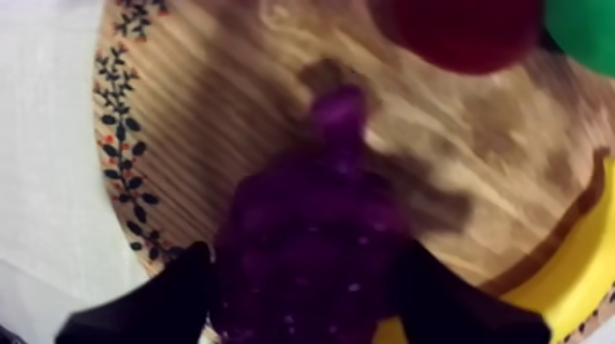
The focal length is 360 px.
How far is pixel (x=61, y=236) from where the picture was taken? 166 millimetres.
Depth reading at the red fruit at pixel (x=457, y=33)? 107 millimetres.
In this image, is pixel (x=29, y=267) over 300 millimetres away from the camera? No.
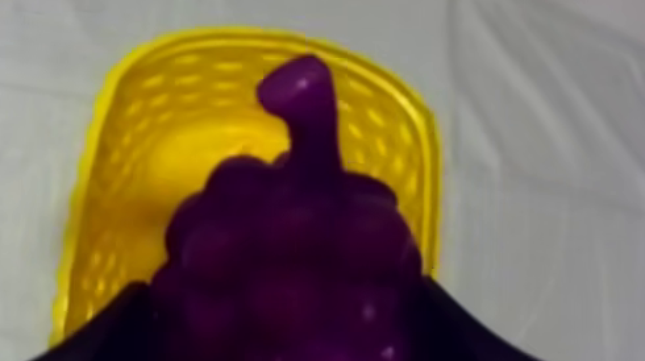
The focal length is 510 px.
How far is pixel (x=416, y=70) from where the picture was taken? 396 millimetres.
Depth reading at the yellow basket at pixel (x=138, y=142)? 289 millimetres.
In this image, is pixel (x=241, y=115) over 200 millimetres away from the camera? Yes.
